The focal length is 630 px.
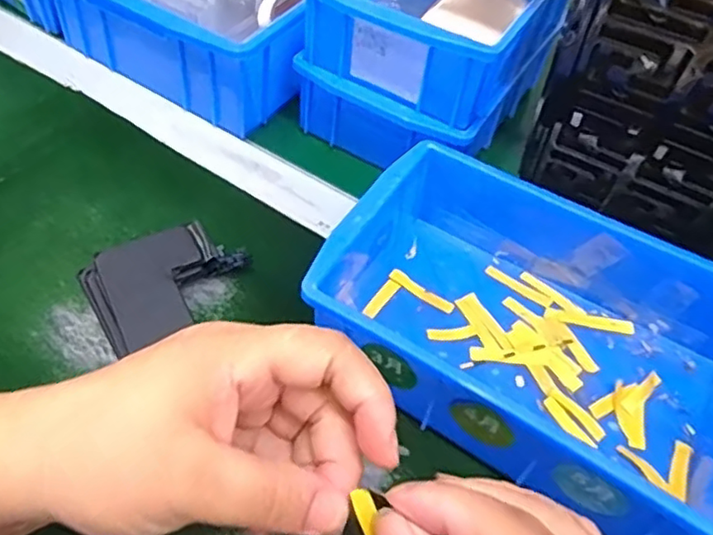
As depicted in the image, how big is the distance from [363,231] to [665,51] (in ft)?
0.525

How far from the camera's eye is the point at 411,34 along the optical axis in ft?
1.139

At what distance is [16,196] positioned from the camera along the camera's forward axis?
0.386 metres

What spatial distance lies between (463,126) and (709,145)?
0.410ft

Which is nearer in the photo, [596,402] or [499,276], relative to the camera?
[596,402]

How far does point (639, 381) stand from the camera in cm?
34.5

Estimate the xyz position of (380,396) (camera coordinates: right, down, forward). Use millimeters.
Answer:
(6, 40, 211)

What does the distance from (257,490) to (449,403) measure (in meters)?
0.125

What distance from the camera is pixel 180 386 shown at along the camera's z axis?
19.7 centimetres

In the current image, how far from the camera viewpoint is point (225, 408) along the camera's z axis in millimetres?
203

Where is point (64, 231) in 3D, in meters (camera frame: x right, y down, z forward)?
(-0.182, -0.022, 0.377)

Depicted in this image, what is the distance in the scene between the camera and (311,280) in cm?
29.7

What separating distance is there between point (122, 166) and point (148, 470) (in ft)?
0.886

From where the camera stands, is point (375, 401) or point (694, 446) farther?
point (694, 446)

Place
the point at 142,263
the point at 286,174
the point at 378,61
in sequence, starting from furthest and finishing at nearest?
the point at 286,174
the point at 378,61
the point at 142,263

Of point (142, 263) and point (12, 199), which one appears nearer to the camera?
point (142, 263)

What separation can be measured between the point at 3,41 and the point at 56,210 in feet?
0.721

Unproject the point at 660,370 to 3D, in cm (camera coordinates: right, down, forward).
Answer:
(15.4, 4.9, 35.5)

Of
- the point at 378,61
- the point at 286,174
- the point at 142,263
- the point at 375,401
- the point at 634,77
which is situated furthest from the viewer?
the point at 286,174

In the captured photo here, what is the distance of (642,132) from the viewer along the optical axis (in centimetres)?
34.0

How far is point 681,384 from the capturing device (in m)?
0.350

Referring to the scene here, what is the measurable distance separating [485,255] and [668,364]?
0.353ft

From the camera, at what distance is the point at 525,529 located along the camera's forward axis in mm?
184
